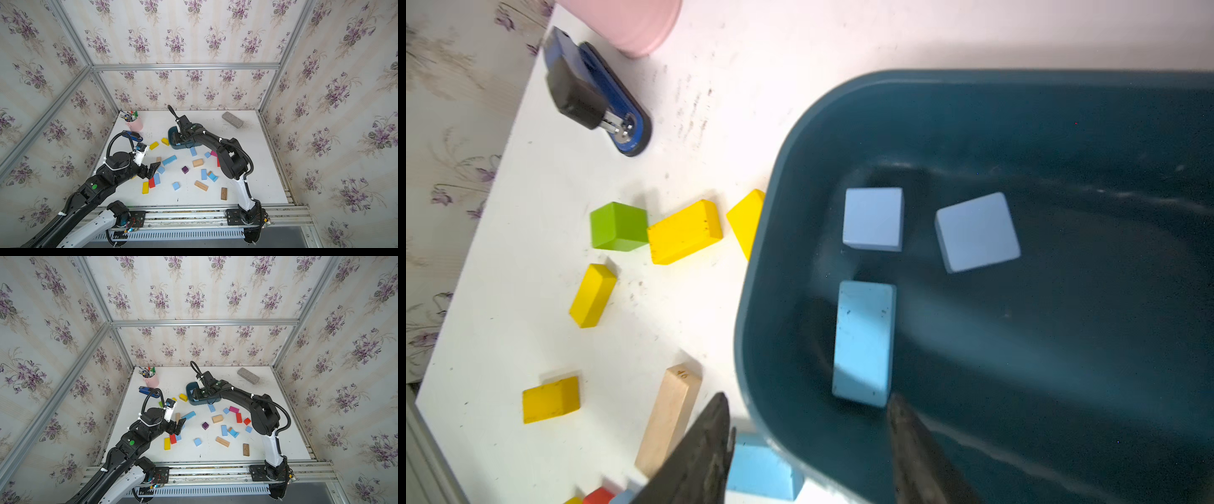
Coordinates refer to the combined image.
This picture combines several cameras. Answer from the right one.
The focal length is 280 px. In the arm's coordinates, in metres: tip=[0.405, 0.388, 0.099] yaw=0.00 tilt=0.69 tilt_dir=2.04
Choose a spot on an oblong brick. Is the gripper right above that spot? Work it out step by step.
Oblong brick: pixel (865, 343)
Spot straight below the gripper: (852, 368)
Gap right in the picture ≈ 0.007 m
Gap up in the picture ≈ 0.013 m
Picture right, in the arm's axes = (cos(yaw), sin(yaw)) = (cos(0.00), sin(0.00)) = (1.000, 0.000)
Picture up, in the arm's axes = (-sin(yaw), cos(yaw)) = (0.000, 1.000)
Move = gap right × picture right + gap up × picture up = 0.007 × (1.000, 0.000) + 0.013 × (0.000, 1.000) = (0.007, 0.013) m
New position = tip + move = (0.405, 0.388) + (0.007, 0.013) = (0.412, 0.401) m
Distance to move = √(0.007² + 0.013²) = 0.015 m
Lined up (within 0.02 m)? 0.015 < 0.02, so yes
